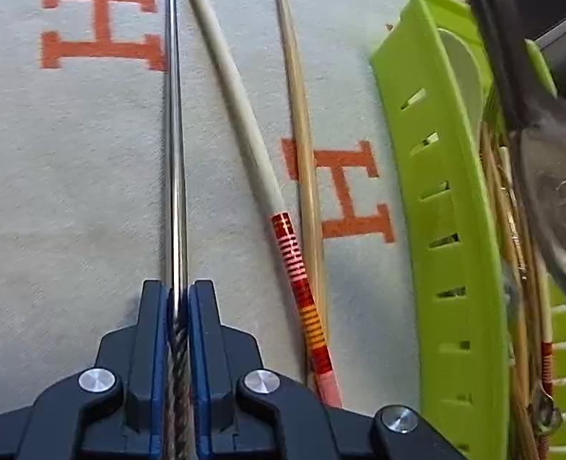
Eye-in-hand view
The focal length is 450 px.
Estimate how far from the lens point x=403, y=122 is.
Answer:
about 18.9 cm
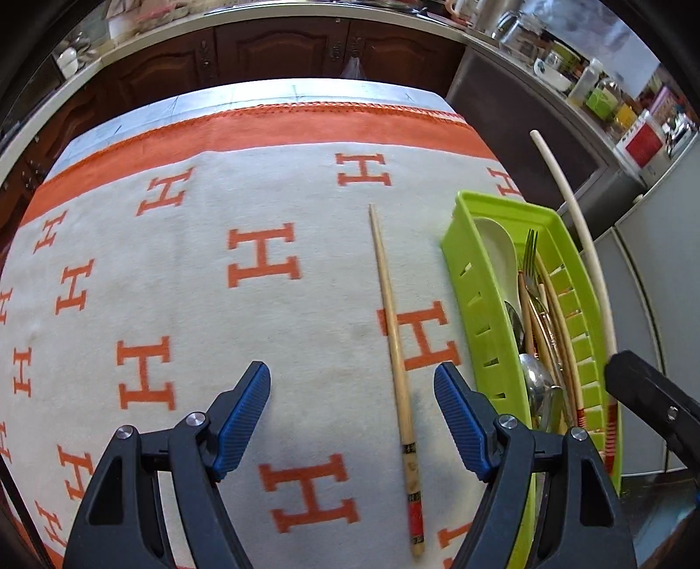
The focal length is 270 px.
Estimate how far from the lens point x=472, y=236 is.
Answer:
about 14.6 cm
